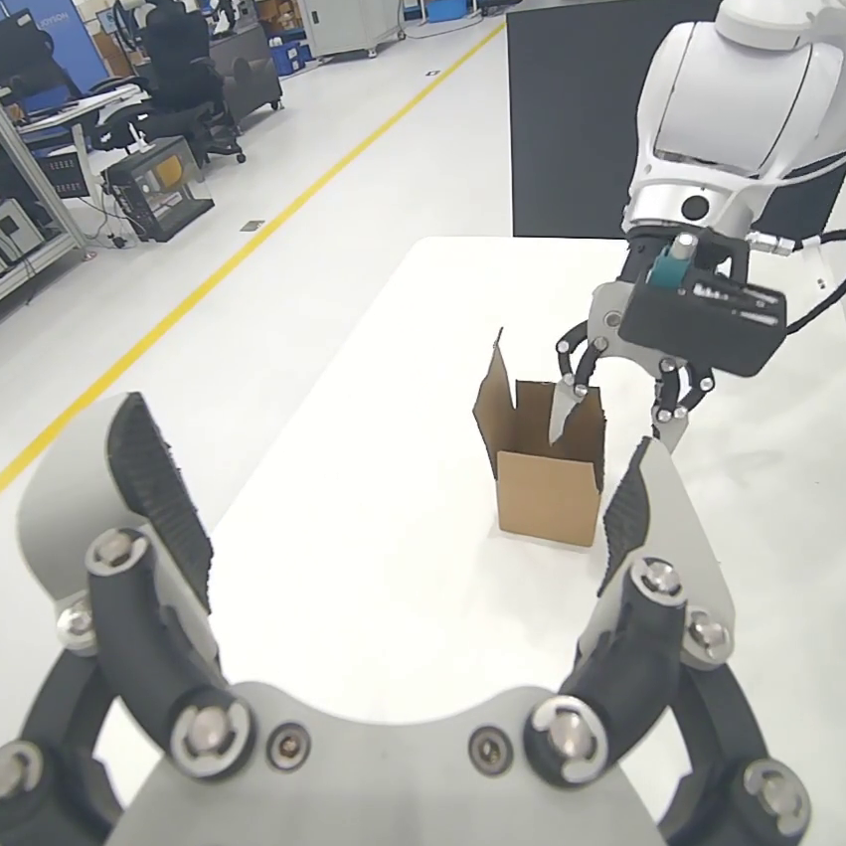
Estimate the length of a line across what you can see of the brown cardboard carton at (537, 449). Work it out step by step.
Actual size: about 13.5 cm
Edges: (525, 533), (547, 382)
Apparent size = sqrt((547 - 525)^2 + (533 - 382)^2) = 153 px
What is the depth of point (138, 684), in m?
0.066
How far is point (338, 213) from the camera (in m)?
2.578
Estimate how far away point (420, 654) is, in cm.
38.7
